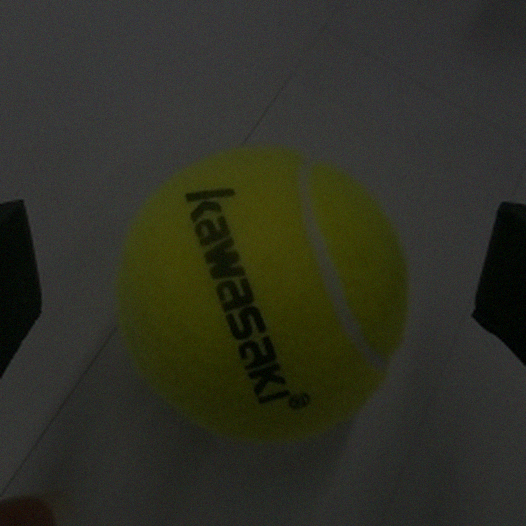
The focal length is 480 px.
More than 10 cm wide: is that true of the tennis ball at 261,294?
No
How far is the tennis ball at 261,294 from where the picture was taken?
About 8.1 cm
